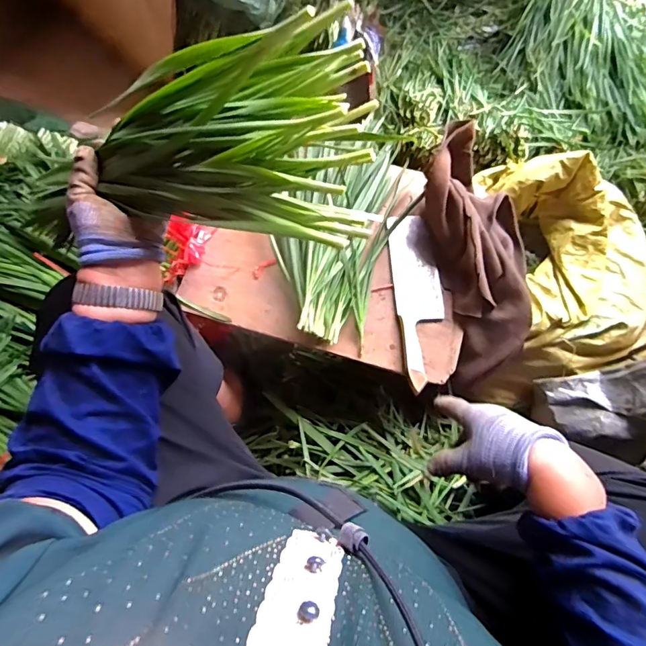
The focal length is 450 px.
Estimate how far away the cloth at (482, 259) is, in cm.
69.1
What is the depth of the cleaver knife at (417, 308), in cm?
69.0
